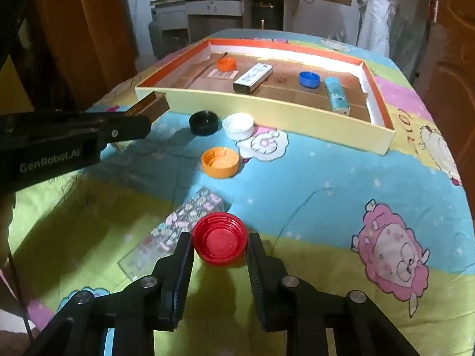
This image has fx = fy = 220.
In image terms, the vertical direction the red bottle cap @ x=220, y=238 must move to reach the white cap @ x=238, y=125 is up.
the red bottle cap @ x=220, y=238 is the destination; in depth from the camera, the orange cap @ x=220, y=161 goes closer
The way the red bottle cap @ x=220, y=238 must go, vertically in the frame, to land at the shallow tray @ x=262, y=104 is up.
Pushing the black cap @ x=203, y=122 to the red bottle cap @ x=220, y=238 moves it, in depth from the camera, closer
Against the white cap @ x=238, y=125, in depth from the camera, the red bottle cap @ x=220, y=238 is closer.
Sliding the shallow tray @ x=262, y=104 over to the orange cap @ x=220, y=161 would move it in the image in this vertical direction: down.
